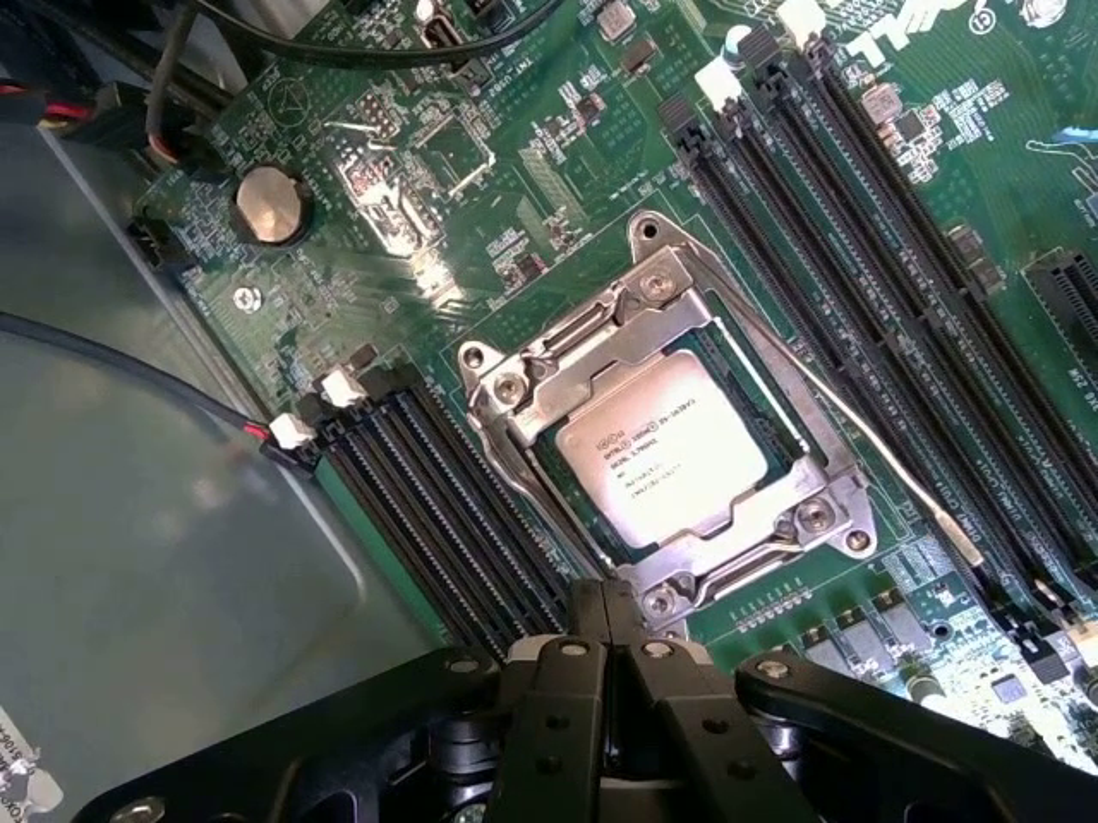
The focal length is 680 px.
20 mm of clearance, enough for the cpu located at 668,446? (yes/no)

no

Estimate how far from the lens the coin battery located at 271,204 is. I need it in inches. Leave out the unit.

7.2

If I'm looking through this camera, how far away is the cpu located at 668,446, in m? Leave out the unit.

0.170

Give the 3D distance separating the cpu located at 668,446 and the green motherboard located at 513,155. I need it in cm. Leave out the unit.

8.4

